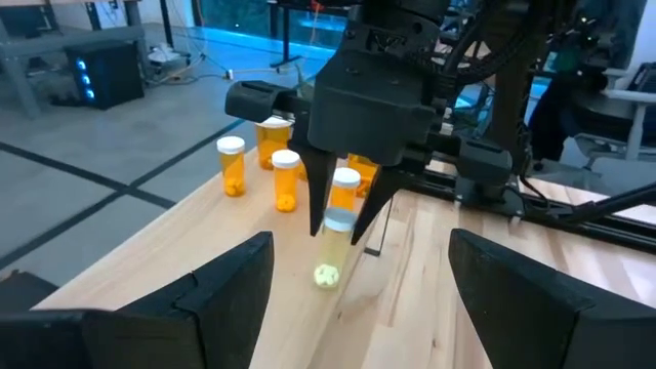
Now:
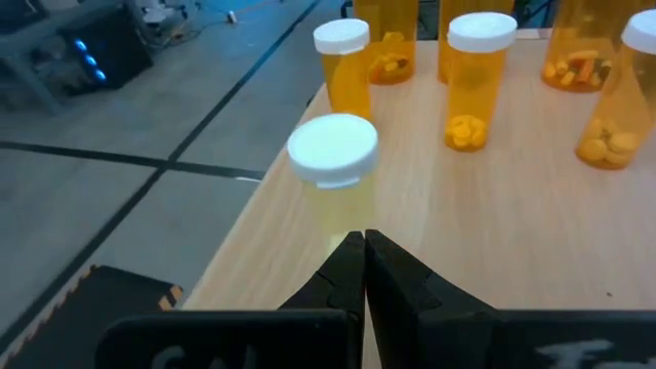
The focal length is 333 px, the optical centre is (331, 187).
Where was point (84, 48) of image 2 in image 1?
[83, 68]
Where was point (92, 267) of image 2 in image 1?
[14, 271]
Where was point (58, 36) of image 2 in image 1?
[62, 53]
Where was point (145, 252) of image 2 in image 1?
[76, 267]
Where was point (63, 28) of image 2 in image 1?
[69, 47]
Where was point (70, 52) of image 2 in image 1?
[68, 68]
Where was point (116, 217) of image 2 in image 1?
[58, 228]
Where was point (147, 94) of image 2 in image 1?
[129, 121]
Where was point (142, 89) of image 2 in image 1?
[126, 116]
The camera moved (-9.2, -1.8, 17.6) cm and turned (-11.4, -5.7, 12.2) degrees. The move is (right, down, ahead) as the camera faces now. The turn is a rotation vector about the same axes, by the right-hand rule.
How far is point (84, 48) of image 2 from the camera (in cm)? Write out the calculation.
Same point in image 1: (83, 68)
Lens distortion: small
Corrected for the turn = (83, 68) rotated by (11.4, 5.7, -12.2) degrees = (89, 54)
Disparity in y = 54 − 48 = 6 px, too small to triangulate
Depth by eye ≈ 247.7 cm
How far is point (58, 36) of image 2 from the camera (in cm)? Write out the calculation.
Same point in image 1: (62, 53)
Lens distortion: small
Corrected for the turn = (62, 53) rotated by (11.4, 5.7, -12.2) degrees = (65, 43)
Disparity in x = 65 − 58 = 7 px, too small to triangulate
Depth by eye ≈ 254.7 cm
